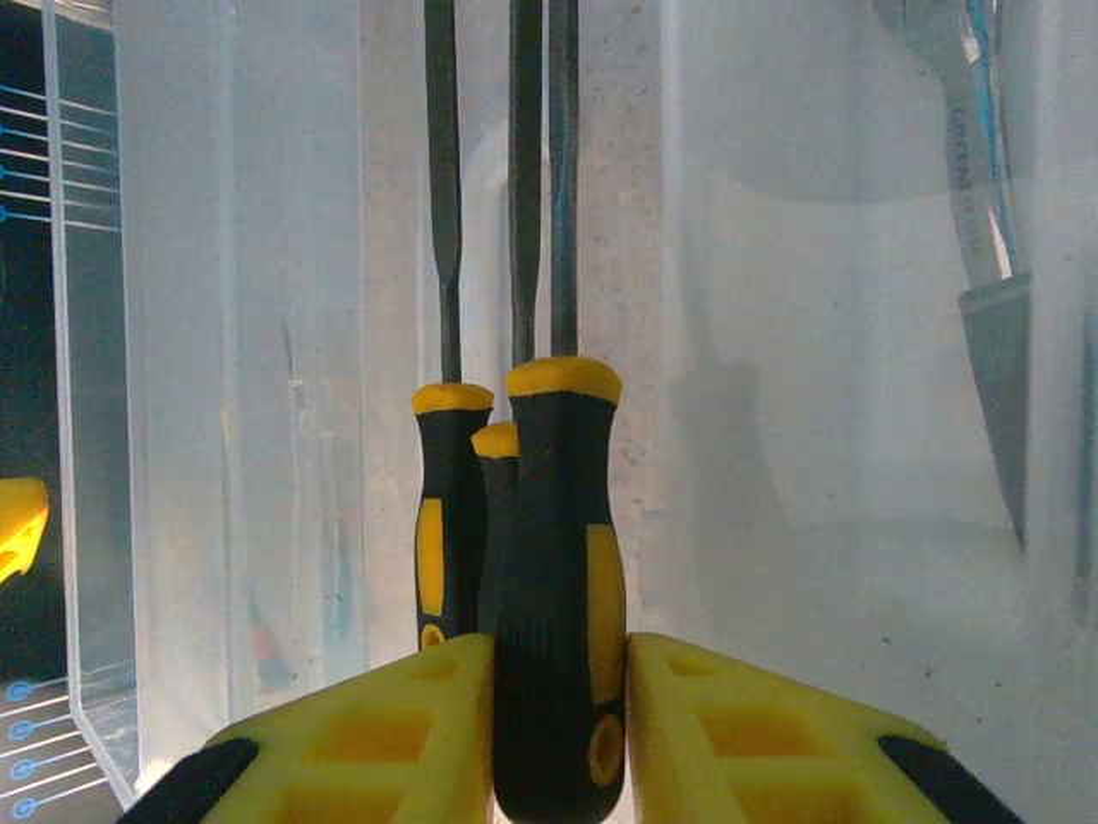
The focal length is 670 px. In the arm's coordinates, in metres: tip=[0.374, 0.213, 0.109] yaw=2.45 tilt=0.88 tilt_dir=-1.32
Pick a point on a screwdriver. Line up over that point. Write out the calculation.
Screwdriver: pixel (558, 584)
Going straight down, the gripper lands at: (561, 668)
Offset right in the image ≈ 0.003 m
Offset up in the image ≈ 0.013 m
Image right, in the arm's axes = (cos(yaw), sin(yaw)) = (cos(2.45), sin(2.45)) = (-0.770, 0.638)
Image up, in the arm's axes = (-sin(yaw), cos(yaw)) = (-0.638, -0.770)
Move = offset right × image right + offset up × image up = 0.003 × (-0.770, 0.638) + 0.013 × (-0.638, -0.770) = (-0.011, -0.008) m
Target = tip + move = (0.374, 0.213) + (-0.011, -0.008) = (0.363, 0.205) m
Distance to move = √((-0.011)² + (-0.008)²) = 0.014 m
Lined up to begin with (within 0.02 m)? 0.014 < 0.02, so yes
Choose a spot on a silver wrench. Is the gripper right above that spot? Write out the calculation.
Silver wrench: pixel (987, 258)
Going straight down, the gripper lands at: (561, 668)
Offset right in the image ≈ 0.031 m
Offset up in the image ≈ 0.067 m
Image right, in the arm's axes = (cos(yaw), sin(yaw)) = (cos(2.45), sin(2.45)) = (-0.770, 0.638)
Image up, in the arm's axes = (-sin(yaw), cos(yaw)) = (-0.638, -0.770)
Move = offset right × image right + offset up × image up = 0.031 × (-0.770, 0.638) + 0.067 × (-0.638, -0.770) = (-0.067, -0.032) m
Target = tip + move = (0.374, 0.213) + (-0.067, -0.032) = (0.307, 0.181) m
Distance to move = √((-0.067)² + (-0.032)²) = 0.074 m
Lined up (within 0.02 m)? 0.074 ≥ 0.02, so no
